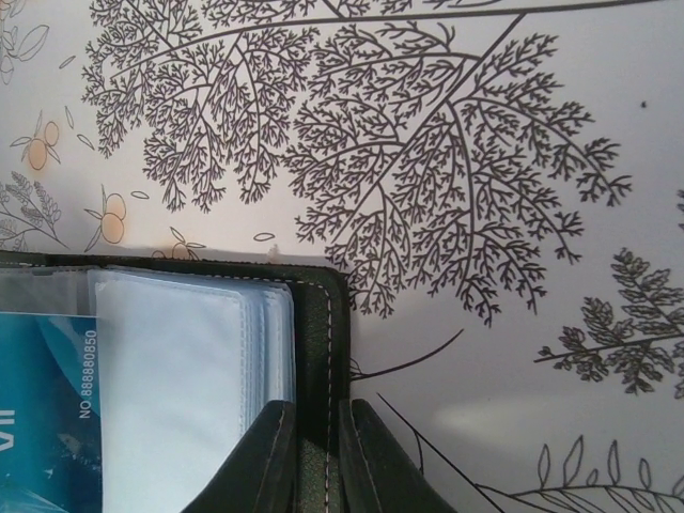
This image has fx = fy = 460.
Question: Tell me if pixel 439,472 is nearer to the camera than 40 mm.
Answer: No.

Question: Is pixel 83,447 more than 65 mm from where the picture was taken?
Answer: Yes.

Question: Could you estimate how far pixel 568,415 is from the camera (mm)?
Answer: 78 mm.

